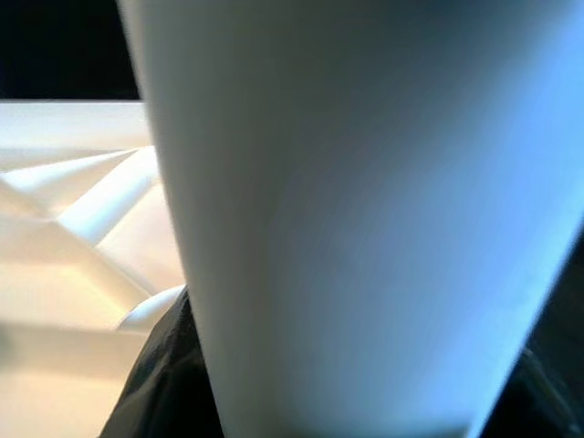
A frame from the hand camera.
Tell me the distance between the spot at x=363, y=207 and the spot at x=268, y=71. Answer in cm.
=> 1.9 centimeters
Tell me the distance between the spot at x=303, y=199 and the white leg at x=365, y=210. Answer in cm.
=> 0.8 centimeters
Tell me the distance between the spot at x=252, y=147 and the spot at x=401, y=180. Answer in cm.
=> 1.8 centimeters
